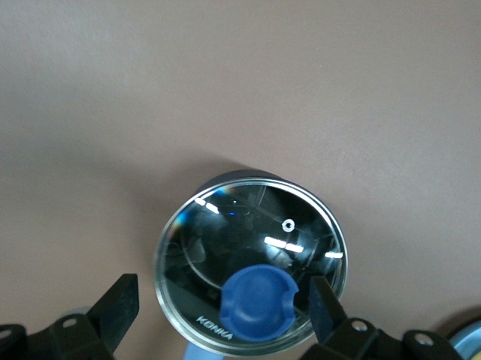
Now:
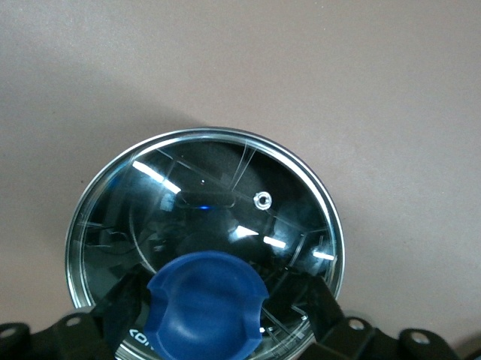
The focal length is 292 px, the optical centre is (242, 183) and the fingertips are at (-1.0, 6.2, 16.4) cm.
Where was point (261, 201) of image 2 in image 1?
[287, 226]
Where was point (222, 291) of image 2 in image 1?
[267, 289]
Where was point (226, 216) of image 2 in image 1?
[263, 237]
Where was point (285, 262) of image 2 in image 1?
[303, 263]
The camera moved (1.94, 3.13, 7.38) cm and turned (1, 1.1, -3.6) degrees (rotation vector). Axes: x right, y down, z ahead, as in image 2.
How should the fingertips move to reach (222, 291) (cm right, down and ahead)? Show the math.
In image 1: (267, 289)
Lens distortion: small
Without the rotation = (267, 289) rotated by (-1, -1.1, 3.6) degrees = (255, 296)
Disparity in x = 255 - 222 = 33 px
Pixels from centre = 255 - 242 = 13 px
Depth = (focal length * move right - pixels from centre * move ahead) / disparity = (292 * 1.94 - 13 * 7.38) / 33 = (566.48 - 95.94) / 33 = 470.54 / 33 = 14.3 cm
Right of the camera = (x - centre x) * depth / focal length = (222 - 242) * 14.3 / 292 = -1.0 cm
Down from the camera = (y - centre y) * depth / focal length = (291 - 183) * 14.3 / 292 = 5.3 cm
Offset = (right, down, depth) - fingertips = (-1.0, 5.3, 14.3) - (-1.0, 6.2, 16.4) = (0.0, -0.9, -2.1) cm
Between the fingers? maybe
